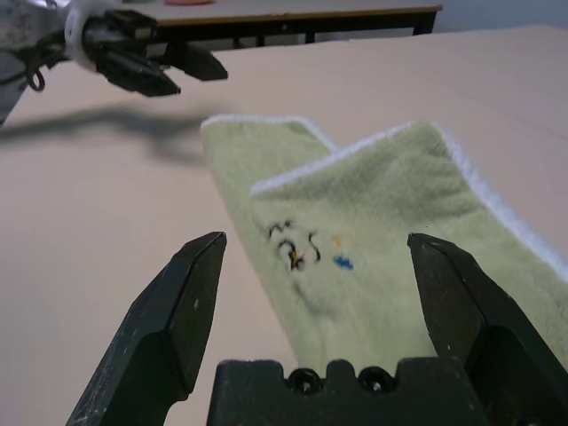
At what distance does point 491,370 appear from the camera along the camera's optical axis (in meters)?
0.08

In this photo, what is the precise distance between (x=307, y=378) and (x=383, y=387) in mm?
14

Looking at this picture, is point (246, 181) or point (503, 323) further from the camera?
point (246, 181)

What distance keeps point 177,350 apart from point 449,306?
0.07 m

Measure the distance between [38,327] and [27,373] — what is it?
23 mm

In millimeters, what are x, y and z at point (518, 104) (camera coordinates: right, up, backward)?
(285, 131, -413)

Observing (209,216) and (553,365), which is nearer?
(553,365)

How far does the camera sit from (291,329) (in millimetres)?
170

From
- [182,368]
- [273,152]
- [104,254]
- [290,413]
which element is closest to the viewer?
[290,413]

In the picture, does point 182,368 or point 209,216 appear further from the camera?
point 209,216

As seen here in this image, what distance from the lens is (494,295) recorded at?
0.08m

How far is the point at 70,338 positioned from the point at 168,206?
11.0cm

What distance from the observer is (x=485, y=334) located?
0.247 ft

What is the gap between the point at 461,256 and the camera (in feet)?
0.32

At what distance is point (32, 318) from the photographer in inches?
6.77

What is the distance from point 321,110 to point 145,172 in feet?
0.69

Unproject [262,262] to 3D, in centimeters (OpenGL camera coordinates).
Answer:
(-1.0, -2.8, -20.3)

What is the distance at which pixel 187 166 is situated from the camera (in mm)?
297

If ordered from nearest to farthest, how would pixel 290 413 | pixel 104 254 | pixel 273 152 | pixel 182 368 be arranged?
pixel 290 413
pixel 182 368
pixel 104 254
pixel 273 152

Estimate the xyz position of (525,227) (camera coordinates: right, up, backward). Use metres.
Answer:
(0.171, -0.010, -0.241)

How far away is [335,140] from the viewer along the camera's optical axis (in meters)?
0.34

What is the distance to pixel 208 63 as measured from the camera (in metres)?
0.37

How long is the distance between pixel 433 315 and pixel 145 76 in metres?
0.32
